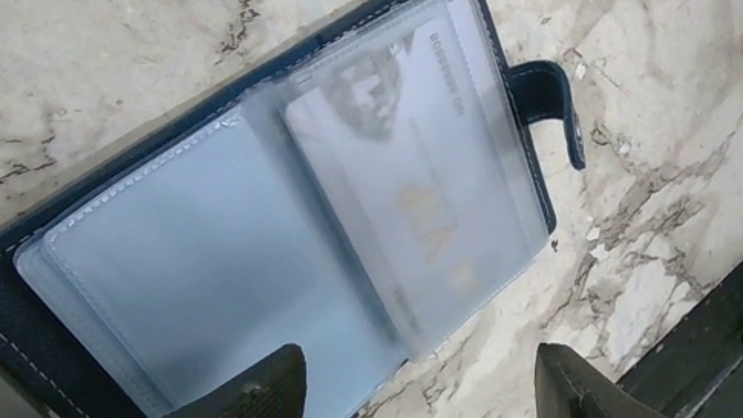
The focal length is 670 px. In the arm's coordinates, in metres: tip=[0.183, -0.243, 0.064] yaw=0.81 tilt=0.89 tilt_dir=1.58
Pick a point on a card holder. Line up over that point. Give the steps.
Card holder: at (253, 238)
Where the gripper would land: (316, 309)
Gap right in the image ≈ -0.016 m
Gap up in the image ≈ 0.023 m
Image right, in the arm's axes = (cos(yaw), sin(yaw)) = (cos(0.81), sin(0.81)) = (0.689, 0.724)
Image up, in the arm's axes = (-sin(yaw), cos(yaw)) = (-0.724, 0.689)
Move = gap right × image right + gap up × image up = -0.016 × (0.689, 0.724) + 0.023 × (-0.724, 0.689) = (-0.028, 0.004) m
Goal = tip + move = (0.183, -0.243) + (-0.028, 0.004) = (0.155, -0.239) m
Distance to move = √((-0.028)² + 0.004²) = 0.028 m
Lined up to begin with (within 0.02 m)? 0.028 ≥ 0.02, so no
